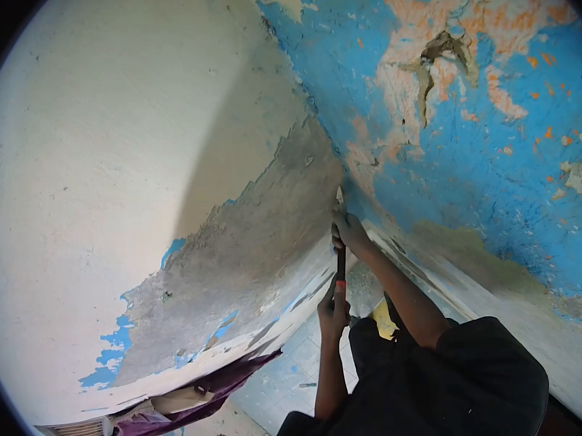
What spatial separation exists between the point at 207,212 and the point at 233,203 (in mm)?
36

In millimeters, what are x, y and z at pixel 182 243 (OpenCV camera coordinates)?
(-125, 28, 234)

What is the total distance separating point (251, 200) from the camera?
11.32 inches

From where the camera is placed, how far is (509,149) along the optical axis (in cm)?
7.6

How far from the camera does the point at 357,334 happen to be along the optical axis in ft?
2.934

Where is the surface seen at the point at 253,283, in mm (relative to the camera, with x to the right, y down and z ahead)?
(-82, 138, 460)

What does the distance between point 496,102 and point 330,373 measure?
1.759 feet

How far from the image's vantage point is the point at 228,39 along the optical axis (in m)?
0.125

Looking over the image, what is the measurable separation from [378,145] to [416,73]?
0.437 ft

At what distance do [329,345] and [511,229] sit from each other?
0.422 meters

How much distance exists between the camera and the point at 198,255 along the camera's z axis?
26.9 centimetres

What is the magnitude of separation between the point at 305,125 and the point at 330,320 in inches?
15.31

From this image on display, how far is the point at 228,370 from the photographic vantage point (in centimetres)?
81.1

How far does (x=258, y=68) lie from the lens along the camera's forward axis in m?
0.164

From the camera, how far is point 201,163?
0.191 metres

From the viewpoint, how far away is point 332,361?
0.419 m

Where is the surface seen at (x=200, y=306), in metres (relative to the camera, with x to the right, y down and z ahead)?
(-0.162, 0.154, 0.351)
